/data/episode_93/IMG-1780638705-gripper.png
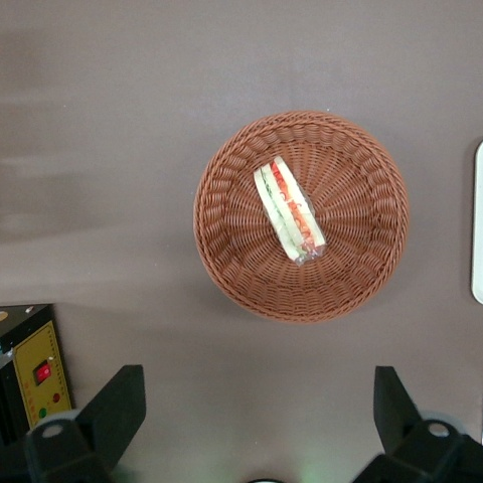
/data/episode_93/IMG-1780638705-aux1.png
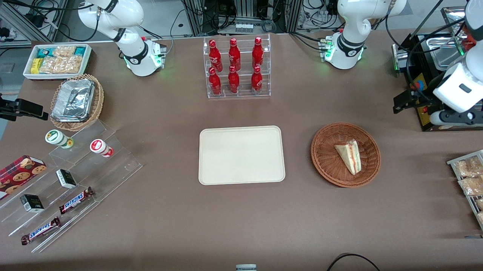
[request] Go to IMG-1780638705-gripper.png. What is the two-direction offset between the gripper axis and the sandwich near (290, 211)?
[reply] 0.012 m right, 0.041 m up.
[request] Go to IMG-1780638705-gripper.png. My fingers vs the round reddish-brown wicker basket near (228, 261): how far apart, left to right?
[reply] 0.077 m left.
